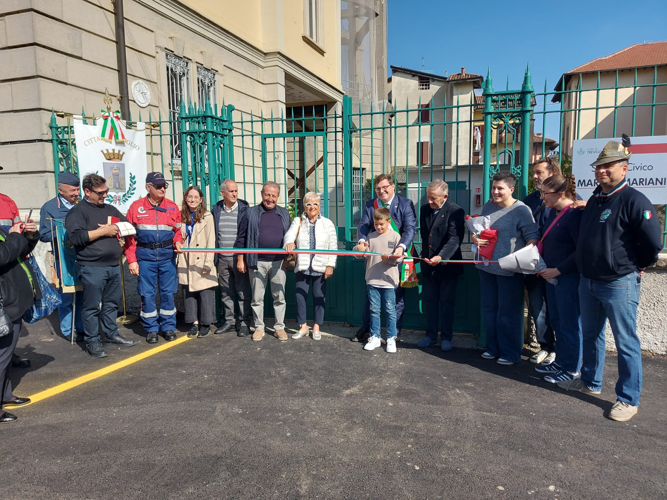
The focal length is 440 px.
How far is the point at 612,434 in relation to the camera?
3242mm

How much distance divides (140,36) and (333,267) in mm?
6032

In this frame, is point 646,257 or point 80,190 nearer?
point 646,257

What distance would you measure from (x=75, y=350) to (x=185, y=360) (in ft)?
4.89

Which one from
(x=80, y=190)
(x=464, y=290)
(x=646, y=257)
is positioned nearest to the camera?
(x=646, y=257)

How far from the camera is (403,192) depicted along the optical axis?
14.0 meters

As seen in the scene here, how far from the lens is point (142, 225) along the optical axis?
208 inches

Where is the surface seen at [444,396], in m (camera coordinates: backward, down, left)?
(-3.88, 1.28, -0.97)

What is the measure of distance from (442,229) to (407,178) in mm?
774

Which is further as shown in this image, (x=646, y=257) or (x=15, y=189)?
(x=15, y=189)

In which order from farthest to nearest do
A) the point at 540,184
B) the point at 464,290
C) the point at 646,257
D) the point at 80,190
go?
the point at 80,190 > the point at 464,290 > the point at 540,184 > the point at 646,257

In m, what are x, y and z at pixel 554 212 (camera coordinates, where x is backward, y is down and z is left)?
(-4.31, -0.37, -2.15)

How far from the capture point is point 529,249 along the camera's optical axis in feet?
13.6

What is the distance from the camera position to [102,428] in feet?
11.1

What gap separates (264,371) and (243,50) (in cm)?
929

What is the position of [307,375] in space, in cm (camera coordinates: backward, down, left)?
(-436, 124, 25)

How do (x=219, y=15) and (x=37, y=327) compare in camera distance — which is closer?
(x=37, y=327)

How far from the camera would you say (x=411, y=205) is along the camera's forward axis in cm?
516

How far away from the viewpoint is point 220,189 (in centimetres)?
568

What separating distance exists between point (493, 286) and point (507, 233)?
604 mm

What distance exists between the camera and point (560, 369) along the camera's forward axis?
13.8ft

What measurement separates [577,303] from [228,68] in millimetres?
9483

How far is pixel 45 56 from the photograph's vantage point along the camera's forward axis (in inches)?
257
